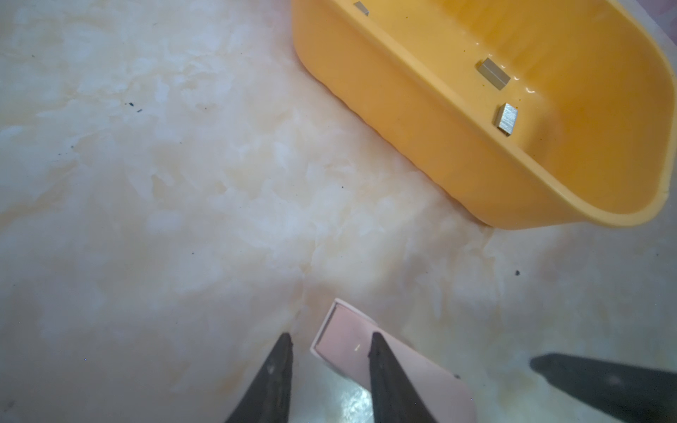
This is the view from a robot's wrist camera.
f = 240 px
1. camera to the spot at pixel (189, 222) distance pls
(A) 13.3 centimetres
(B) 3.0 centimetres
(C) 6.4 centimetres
(A)
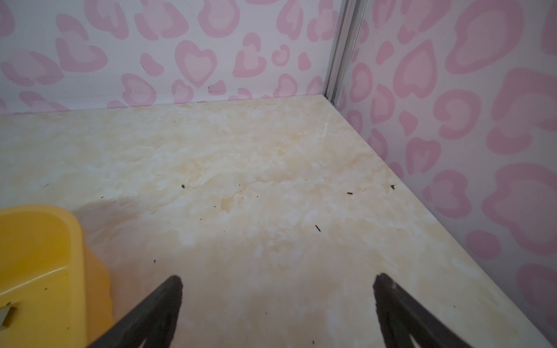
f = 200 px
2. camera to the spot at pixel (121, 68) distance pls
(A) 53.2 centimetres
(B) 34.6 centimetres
(B)
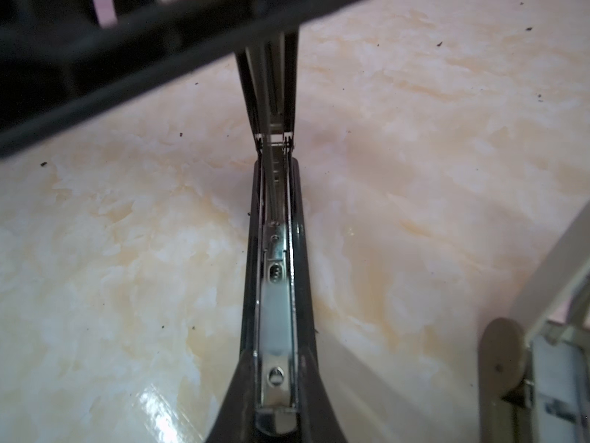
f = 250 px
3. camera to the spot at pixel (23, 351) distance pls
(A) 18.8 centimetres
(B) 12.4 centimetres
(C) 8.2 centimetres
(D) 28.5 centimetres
(B)
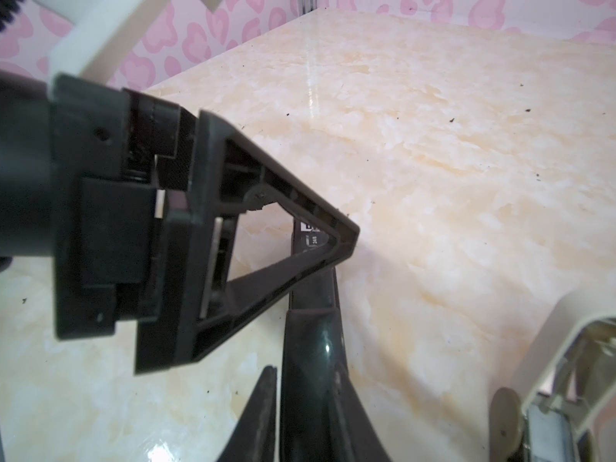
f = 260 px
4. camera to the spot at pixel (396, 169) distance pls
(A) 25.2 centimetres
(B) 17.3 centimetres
(A)
